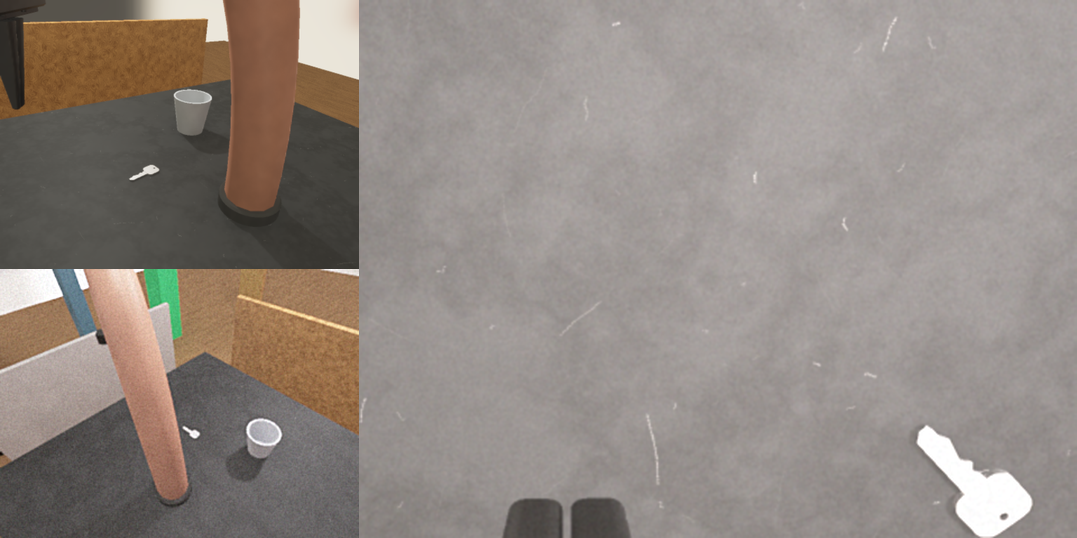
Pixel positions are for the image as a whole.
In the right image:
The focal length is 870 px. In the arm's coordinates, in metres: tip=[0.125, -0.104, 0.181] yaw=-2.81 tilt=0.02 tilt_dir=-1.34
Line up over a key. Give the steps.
Key: at (977, 488)
Where the gripper would land: (562, 185)
Offset right in the image ≈ 0.143 m
Offset up in the image ≈ -0.106 m
Image right, in the arm's axes = (cos(yaw), sin(yaw)) = (cos(-2.81), sin(-2.81)) = (-0.946, -0.326)
Image up, in the arm's axes = (-sin(yaw), cos(yaw)) = (0.326, -0.946)
Move = offset right × image right + offset up × image up = 0.143 × (-0.946, -0.326) + (-0.106) × (0.326, -0.946) = (-0.170, 0.054) m
New position = tip + move = (0.125, -0.104) + (-0.170, 0.054) = (-0.045, -0.050) m
Length of the move = √((-0.170)² + 0.054²) = 0.178 m
Already lined up (within 0.02 m)? 0.178 ≥ 0.02, so no
